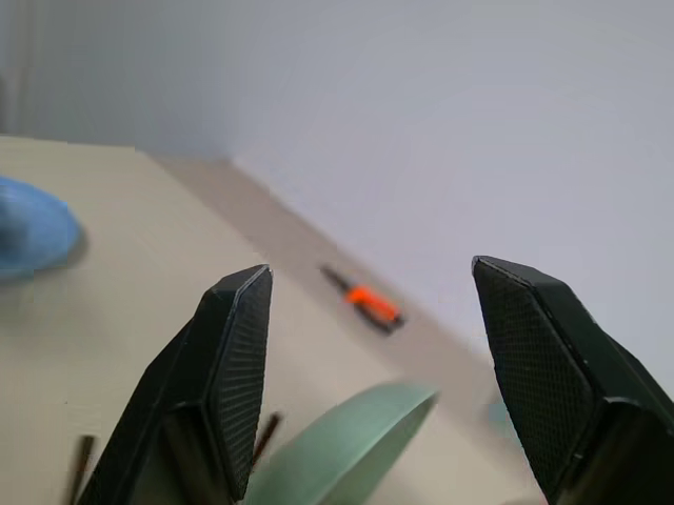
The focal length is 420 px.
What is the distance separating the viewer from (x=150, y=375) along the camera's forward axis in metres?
0.063

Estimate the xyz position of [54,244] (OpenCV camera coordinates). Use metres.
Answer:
(-0.293, -0.008, 0.435)

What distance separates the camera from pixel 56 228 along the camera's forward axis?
1.493ft

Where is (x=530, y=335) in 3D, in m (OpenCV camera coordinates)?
(0.035, 0.015, 0.073)

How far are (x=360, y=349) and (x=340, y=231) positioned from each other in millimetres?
291

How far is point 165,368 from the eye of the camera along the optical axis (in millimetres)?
64

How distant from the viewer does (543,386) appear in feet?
0.227

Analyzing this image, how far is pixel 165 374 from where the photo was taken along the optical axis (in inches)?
2.48

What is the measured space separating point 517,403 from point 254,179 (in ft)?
2.696

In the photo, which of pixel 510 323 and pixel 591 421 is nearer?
pixel 591 421

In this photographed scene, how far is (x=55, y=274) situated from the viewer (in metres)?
0.413

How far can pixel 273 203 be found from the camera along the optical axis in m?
0.838

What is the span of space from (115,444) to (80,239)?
0.497m

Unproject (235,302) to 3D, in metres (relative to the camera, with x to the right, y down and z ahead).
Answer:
(-0.017, 0.009, 0.075)

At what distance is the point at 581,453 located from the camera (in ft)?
0.202

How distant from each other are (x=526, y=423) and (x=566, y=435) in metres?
0.012

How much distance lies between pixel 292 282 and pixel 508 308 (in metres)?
0.521

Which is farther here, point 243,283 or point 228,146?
point 228,146

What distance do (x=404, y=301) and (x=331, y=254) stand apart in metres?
0.153

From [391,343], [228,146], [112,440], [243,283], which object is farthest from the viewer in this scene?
[228,146]

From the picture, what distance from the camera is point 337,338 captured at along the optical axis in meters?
0.516

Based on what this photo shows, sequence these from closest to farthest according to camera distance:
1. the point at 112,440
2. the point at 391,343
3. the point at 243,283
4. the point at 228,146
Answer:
the point at 112,440
the point at 243,283
the point at 391,343
the point at 228,146

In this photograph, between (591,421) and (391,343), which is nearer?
(591,421)
